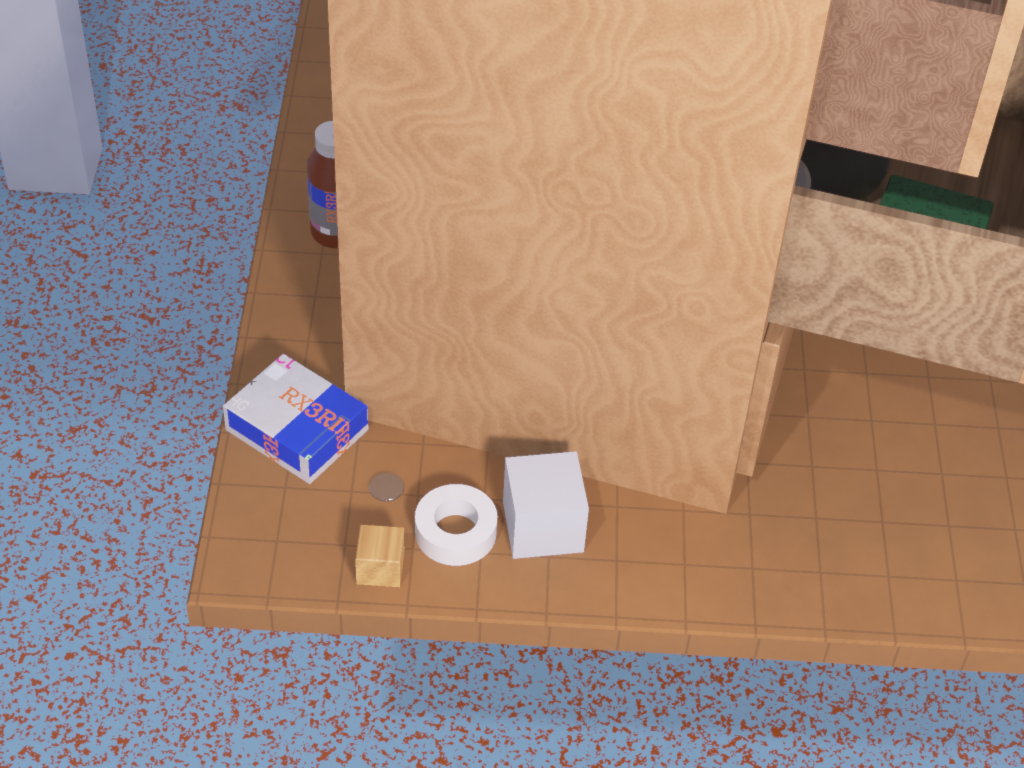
The depth at the spot at pixel (536, 475) is 1.34 m.
The block @ (380, 555) appears at a camera distance of 1.32 m.
In this image, the depth of the box @ (296, 418) is roughly 1.40 m.
The camera's distance to the spot at pixel (2, 543) comes out to 2.38 m.
Seen from the camera, the spot at pixel (417, 478) lies at a depth of 1.40 m.
